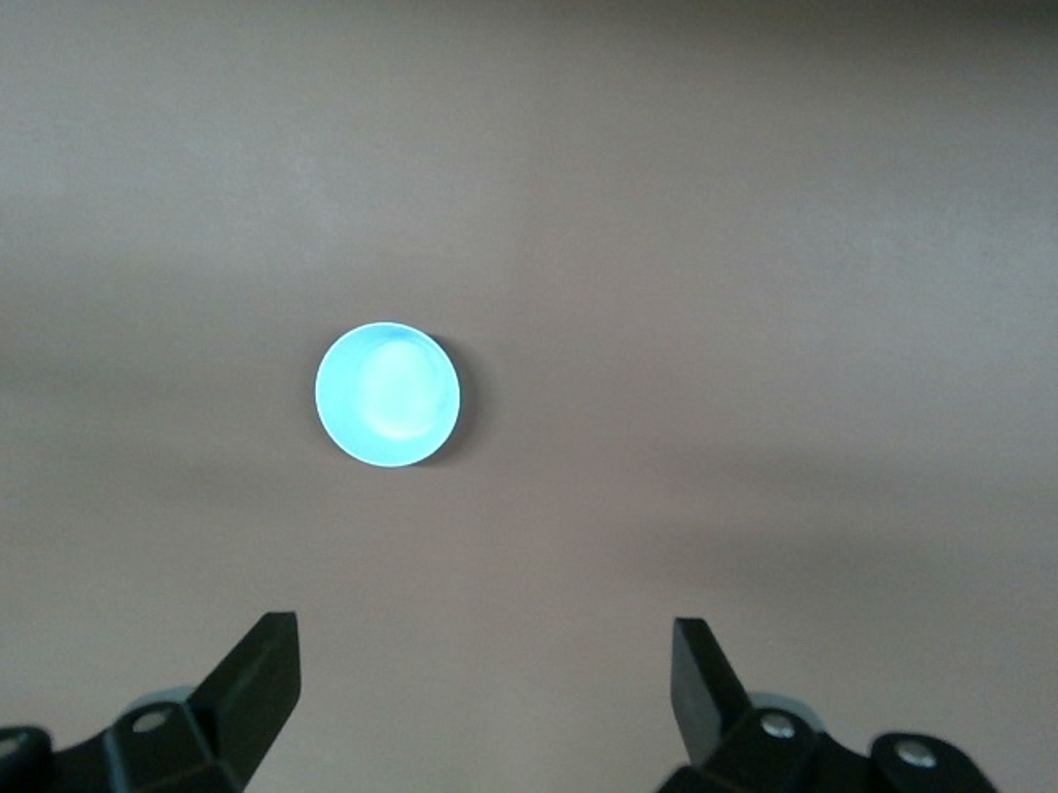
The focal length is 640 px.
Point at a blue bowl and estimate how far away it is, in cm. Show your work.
Pixel: (387, 384)
Edge pixels: (387, 322), (387, 466)
Size in pixels = 466 - 322 = 144 px
Physical size ≈ 12.2 cm
Distance = focal length × physical size / size in pixels = 640 × 12.2 / 144 = 54.2 cm
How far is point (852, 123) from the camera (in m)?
0.52
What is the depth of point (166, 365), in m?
0.57
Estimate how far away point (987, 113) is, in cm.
51.0
